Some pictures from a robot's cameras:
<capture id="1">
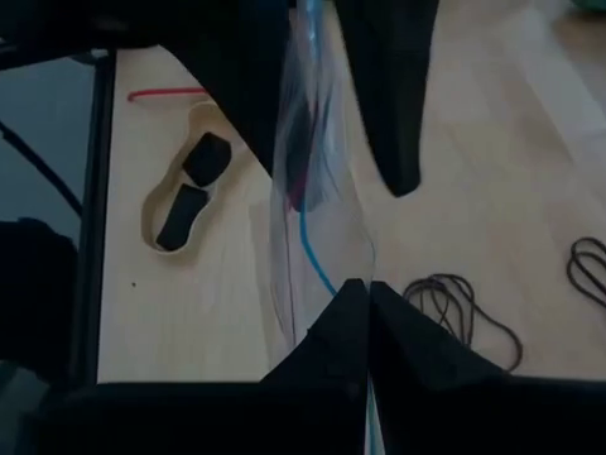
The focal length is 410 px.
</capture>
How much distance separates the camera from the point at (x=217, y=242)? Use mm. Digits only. 320
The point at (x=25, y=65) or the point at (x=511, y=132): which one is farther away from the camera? point at (x=25, y=65)
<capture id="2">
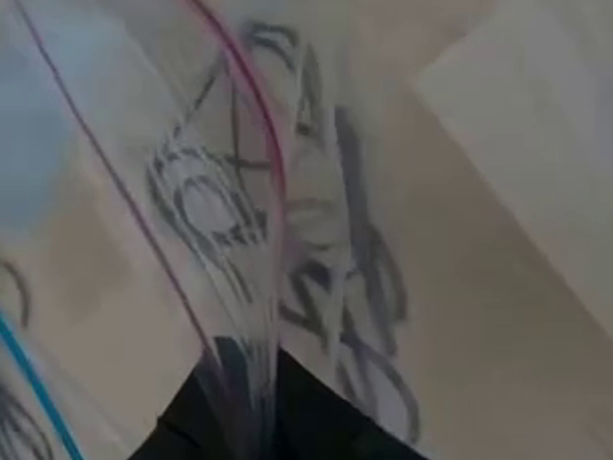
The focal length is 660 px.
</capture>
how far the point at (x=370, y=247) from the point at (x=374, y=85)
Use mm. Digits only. 55
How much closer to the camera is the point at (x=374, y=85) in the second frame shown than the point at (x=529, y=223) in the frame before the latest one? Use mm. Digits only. 60
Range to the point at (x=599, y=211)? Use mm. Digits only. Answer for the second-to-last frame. 288
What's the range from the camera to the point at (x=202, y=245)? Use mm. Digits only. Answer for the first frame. 321
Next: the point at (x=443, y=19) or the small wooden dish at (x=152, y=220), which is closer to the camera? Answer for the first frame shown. small wooden dish at (x=152, y=220)
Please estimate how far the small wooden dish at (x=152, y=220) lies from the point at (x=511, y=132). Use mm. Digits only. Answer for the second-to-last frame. 299
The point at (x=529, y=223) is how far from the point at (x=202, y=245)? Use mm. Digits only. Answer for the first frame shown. 245
